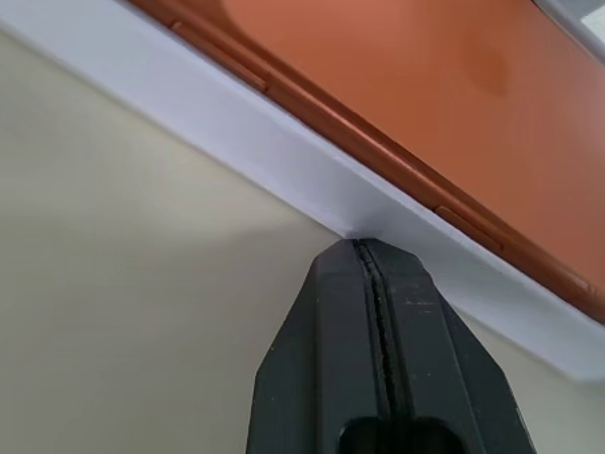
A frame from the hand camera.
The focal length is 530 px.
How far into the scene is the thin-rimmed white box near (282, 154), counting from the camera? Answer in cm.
around 8.5 cm
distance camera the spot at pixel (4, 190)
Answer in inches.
around 3.0 in
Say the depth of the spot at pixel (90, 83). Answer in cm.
around 8.4 cm
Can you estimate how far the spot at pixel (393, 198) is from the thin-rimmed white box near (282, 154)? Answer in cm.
around 1.9 cm
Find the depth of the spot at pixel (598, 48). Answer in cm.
around 13.8 cm
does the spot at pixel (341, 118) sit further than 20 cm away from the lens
nope
